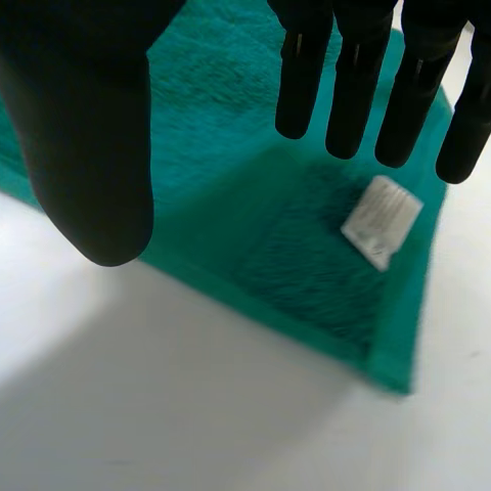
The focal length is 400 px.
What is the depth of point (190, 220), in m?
0.146
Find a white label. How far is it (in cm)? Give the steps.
Position in the image: (380, 222)
Edges: (357, 206), (404, 237)
Size in pixels = sqrt((404 - 357)^2 + (237 - 206)^2) = 56 px
Physical size ≈ 2.3 cm
Distance = focal length * physical size / size in pixels = 400 * 2.3 / 56 = 16.4 cm
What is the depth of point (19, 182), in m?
0.130
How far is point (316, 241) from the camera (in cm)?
16.1
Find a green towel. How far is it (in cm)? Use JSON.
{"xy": [255, 204], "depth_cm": 16.1}
